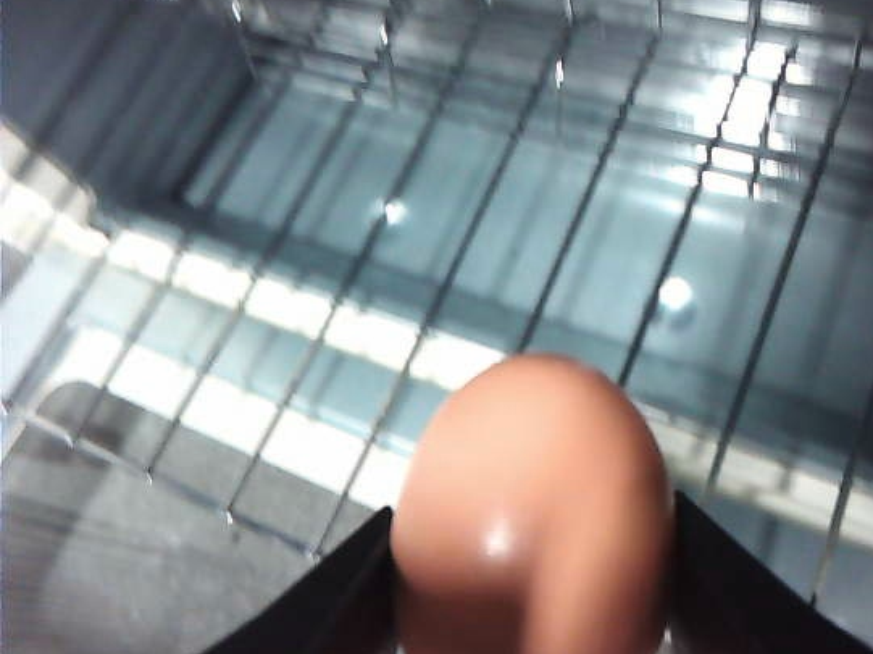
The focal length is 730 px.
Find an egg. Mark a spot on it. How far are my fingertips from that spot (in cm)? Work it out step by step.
Where the fingertips would meet: pixel (535, 523), depth ≈ 12.3 cm
Egg: pixel (533, 532), depth ≈ 9.4 cm
Forward = object depth - fingertip depth = 9.4 - 12.3 = -2.9 cm
Right of the fingertips ≈ 0.0 cm
Down from the fingertips ≈ -0.6 cm
Distance = sqrt(forward^2 + right^2 + down^2) = sqrt((-2.9)^2 + 0.0^2 + (-0.6)^2) = 3.0 cm
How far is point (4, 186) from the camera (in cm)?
20.7
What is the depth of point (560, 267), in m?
0.23
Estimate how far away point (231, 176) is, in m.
0.26
